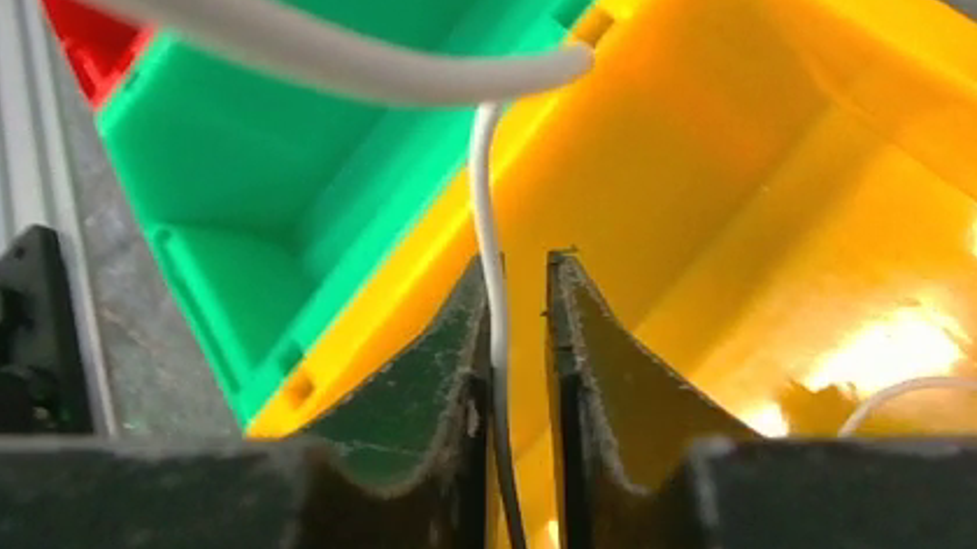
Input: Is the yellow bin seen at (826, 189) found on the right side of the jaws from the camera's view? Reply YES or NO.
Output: YES.
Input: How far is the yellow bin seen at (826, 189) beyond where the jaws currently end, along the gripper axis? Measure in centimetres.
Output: I'd say 4.7 cm.
